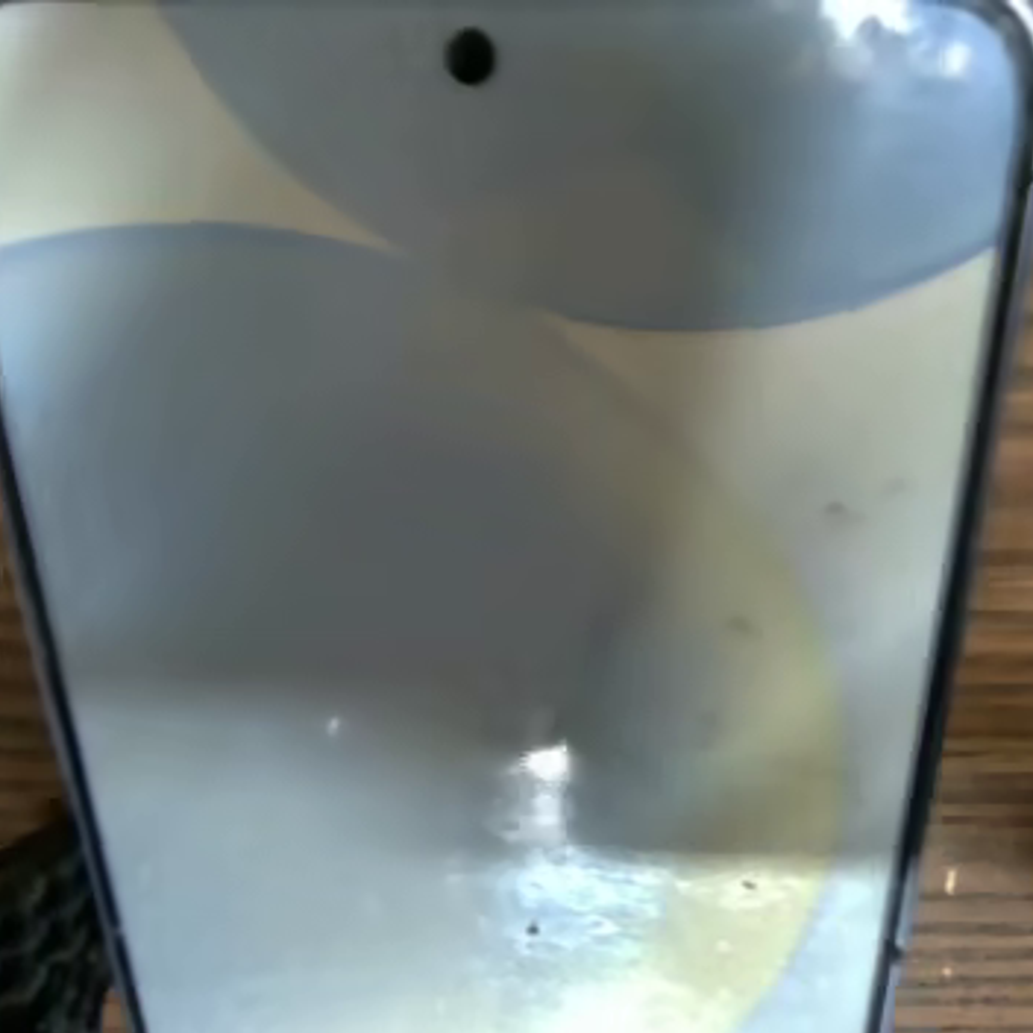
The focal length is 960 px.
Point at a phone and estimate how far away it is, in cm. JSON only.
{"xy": [491, 294], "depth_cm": 7.0}
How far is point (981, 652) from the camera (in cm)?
8.7
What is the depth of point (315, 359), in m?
0.07
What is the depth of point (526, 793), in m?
0.09
